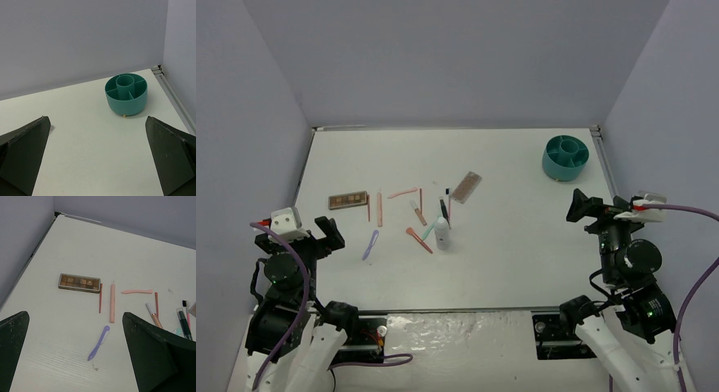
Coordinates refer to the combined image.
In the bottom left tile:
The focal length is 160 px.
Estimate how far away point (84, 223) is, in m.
0.676
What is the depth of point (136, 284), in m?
0.526
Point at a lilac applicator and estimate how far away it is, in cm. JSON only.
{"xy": [99, 342], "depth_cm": 41.3}
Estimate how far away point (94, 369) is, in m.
0.379
